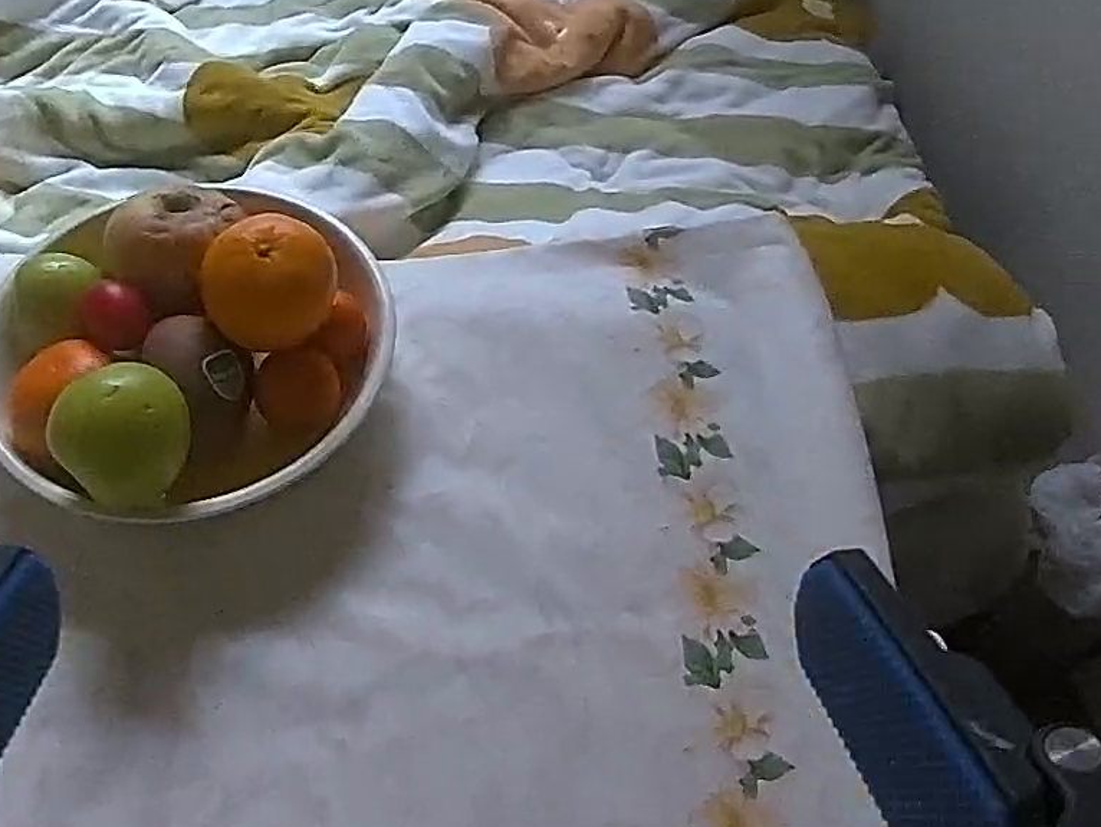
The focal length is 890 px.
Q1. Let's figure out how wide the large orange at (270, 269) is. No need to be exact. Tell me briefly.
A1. 58 mm, roughly.

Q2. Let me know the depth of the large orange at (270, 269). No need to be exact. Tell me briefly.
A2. About 364 mm.

